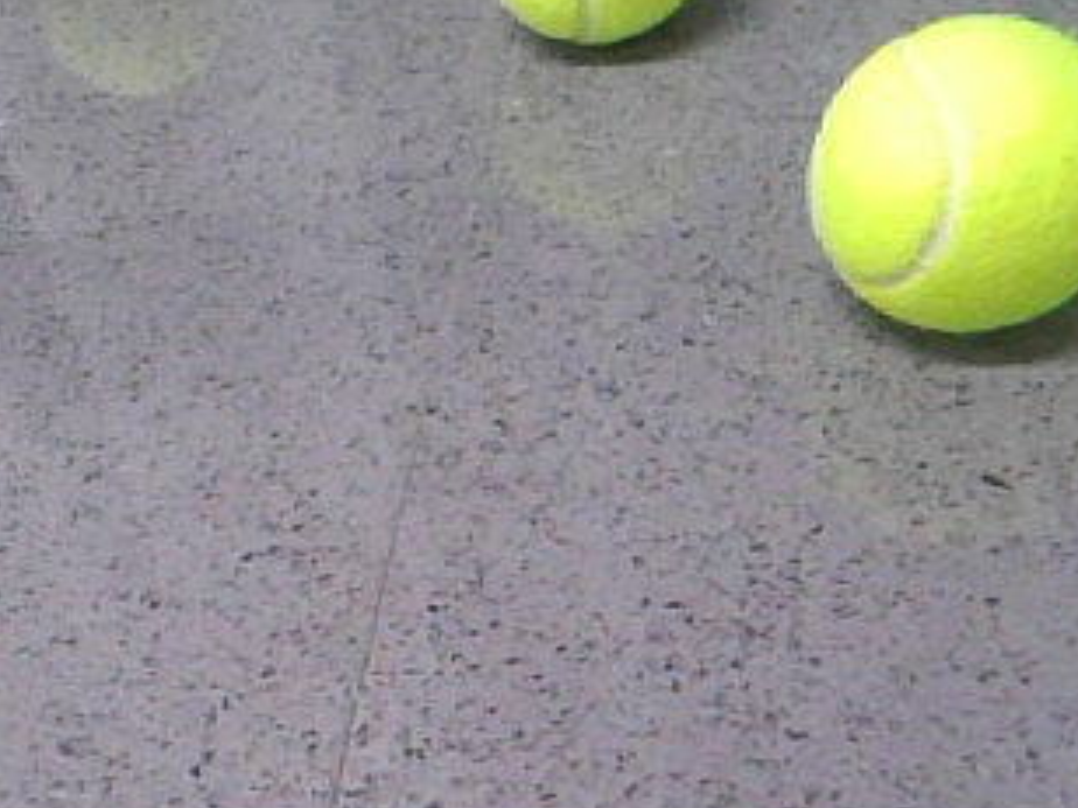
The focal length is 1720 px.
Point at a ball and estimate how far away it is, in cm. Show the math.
Pixel: (974, 166)
Edges: (976, 15), (976, 330)
Span in pixels = 330 − 15 = 315 px
Real span ≈ 6.5 cm
Depth = focal length × real span / span in pixels = 1720 × 6.5 / 315 = 35.5 cm
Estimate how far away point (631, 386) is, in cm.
39.3
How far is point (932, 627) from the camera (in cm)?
33.0
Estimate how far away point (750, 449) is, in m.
0.372
